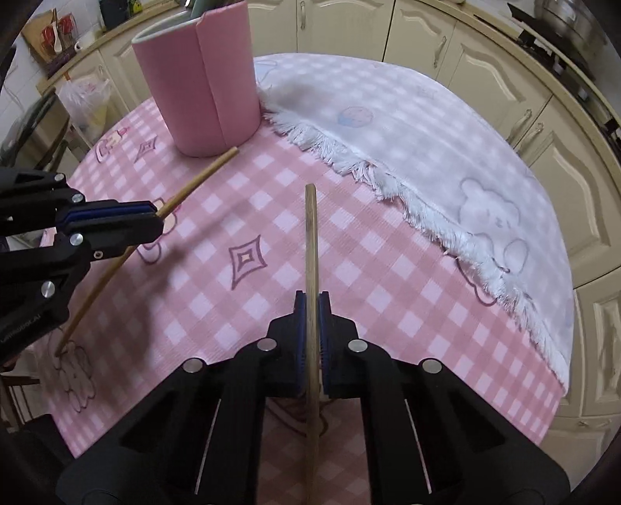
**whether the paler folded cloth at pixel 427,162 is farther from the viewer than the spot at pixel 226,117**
Yes.

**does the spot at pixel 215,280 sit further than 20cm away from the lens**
No.

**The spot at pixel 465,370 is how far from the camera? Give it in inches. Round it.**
4in.

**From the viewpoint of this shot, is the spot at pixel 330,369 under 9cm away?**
Yes.

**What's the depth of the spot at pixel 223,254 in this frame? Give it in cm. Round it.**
14cm.

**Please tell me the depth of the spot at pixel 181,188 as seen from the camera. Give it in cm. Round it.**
16cm.

